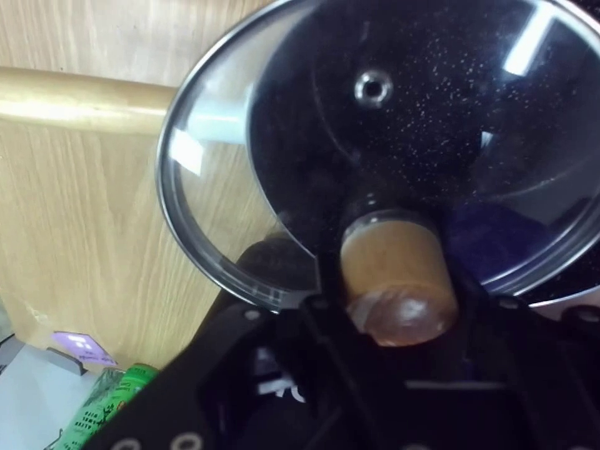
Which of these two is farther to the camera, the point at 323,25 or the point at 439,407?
the point at 323,25

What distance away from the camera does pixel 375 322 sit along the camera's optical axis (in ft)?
0.492

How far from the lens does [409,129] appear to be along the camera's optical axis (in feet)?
0.524

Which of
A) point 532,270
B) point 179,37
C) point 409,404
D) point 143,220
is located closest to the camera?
point 409,404

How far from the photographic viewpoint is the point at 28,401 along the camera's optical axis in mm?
775

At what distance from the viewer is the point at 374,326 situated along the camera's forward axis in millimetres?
151

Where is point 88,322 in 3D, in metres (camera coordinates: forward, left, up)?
(0.635, 0.290, -0.134)

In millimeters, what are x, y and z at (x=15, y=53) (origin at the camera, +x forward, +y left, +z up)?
(325, 199, 120)

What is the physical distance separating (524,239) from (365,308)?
0.081m

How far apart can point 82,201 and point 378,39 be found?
36.8 cm

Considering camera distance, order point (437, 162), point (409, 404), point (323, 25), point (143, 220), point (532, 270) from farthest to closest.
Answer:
point (143, 220), point (532, 270), point (437, 162), point (323, 25), point (409, 404)

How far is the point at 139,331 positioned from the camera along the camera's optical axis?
60.0 cm

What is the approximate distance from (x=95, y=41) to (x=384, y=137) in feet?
0.741

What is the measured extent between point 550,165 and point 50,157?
1.267 feet

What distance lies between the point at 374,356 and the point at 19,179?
1.469 feet

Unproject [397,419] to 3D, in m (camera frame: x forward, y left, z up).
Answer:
(0.075, -0.016, -0.032)

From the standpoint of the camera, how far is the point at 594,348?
11.3cm

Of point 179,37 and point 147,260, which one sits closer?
point 179,37

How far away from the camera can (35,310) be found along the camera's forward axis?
66.7 cm

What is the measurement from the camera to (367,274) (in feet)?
0.486

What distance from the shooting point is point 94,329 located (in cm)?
65.0

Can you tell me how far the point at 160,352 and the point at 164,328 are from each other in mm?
68

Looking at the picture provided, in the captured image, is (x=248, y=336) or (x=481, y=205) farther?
(x=481, y=205)
